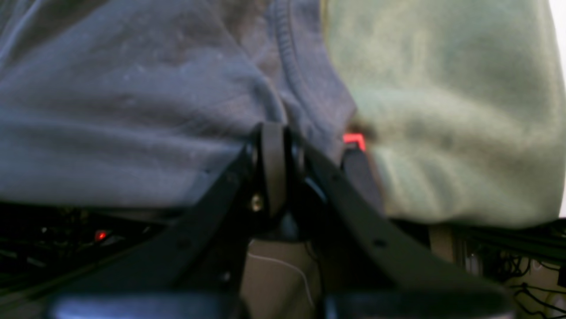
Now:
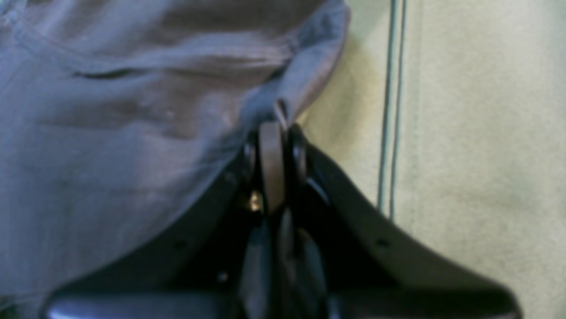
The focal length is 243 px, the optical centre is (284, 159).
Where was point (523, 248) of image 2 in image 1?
out of view
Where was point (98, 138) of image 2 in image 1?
out of view
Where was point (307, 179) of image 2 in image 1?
on the gripper
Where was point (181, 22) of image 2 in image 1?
out of view
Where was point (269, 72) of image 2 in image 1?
out of view
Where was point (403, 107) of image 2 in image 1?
out of view
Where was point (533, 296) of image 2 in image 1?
out of view
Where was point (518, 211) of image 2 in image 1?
out of view
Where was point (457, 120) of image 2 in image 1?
out of view
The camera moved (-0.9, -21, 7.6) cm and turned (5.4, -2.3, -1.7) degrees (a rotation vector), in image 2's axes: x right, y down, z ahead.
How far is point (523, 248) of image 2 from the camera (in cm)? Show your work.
In image 1: out of view, so can't triangulate
Depth ≈ 10.6 cm
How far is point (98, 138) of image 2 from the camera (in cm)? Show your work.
In image 1: out of view, so can't triangulate
Depth ≈ 12.0 cm
